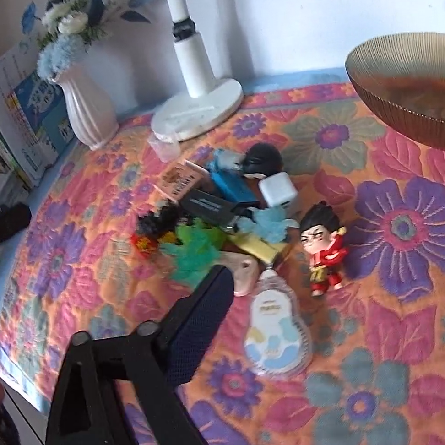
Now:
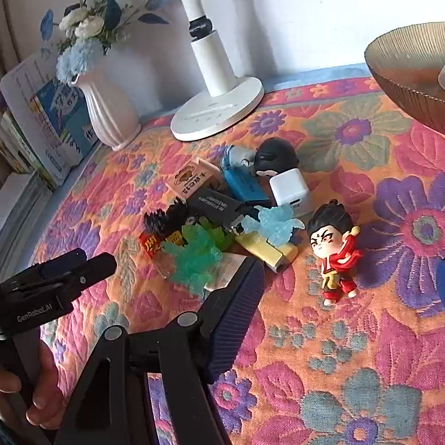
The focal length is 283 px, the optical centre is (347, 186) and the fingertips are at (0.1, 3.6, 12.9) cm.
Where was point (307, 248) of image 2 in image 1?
[297, 245]
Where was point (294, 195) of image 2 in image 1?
[285, 197]
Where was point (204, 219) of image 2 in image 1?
[198, 219]
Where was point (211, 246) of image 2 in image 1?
[209, 246]
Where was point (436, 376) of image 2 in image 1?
[421, 351]
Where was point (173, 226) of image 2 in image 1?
[166, 227]
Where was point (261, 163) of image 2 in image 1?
[250, 166]
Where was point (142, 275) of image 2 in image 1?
[136, 276]
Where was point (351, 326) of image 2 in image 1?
[343, 312]
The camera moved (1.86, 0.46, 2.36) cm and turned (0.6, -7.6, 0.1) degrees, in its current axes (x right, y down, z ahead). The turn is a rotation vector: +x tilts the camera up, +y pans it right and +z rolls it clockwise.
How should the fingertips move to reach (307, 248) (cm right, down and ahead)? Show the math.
In image 1: (297, 245)
Lens distortion: small
With the camera's turn undone = (297, 245) rotated by (-0.6, 7.6, -0.1) degrees = (335, 247)
Disparity in x = 335 - 307 = 28 px
Pixels from centre = 335 - 347 = -12 px
Depth = (focal length × move right - pixels from centre × move ahead) / disparity = (283 × 1.86 - (-12) × 2.36) / 28 = (526.38 - (-28.32)) / 28 = 554.7 / 28 = 19.8 cm
Right of the camera = (x - centre x) × depth / focal length = (307 - 347) × 19.8 / 283 = -2.8 cm
Down from the camera = (y - centre y) × depth / focal length = (248 - 186) × 19.8 / 283 = 4.3 cm
From the fingertips = (right, down, depth) - fingertips = (-2.8, 4.3, 19.8) - (0.1, 3.6, 12.9) = (-2.9, 0.7, 6.9) cm
Between the fingers? no
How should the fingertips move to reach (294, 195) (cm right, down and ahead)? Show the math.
In image 1: (285, 197)
Lens distortion: small
With the camera's turn undone = (285, 197) rotated by (-0.6, 7.6, -0.1) degrees = (323, 200)
Disparity in x = 323 - 294 = 29 px
Pixels from centre = 323 - 347 = -24 px
Depth = (focal length × move right - pixels from centre × move ahead) / disparity = (283 × 1.86 - (-24) × 2.36) / 29 = (526.38 - (-56.64)) / 29 = 583.02 / 29 = 20.1 cm
Right of the camera = (x - centre x) × depth / focal length = (294 - 347) × 20.1 / 283 = -3.8 cm
Down from the camera = (y - centre y) × depth / focal length = (195 - 186) × 20.1 / 283 = 0.6 cm
From the fingertips = (right, down, depth) - fingertips = (-3.8, 0.6, 20.1) - (0.1, 3.6, 12.9) = (-3.9, -3.0, 7.2) cm
Between the fingers? no
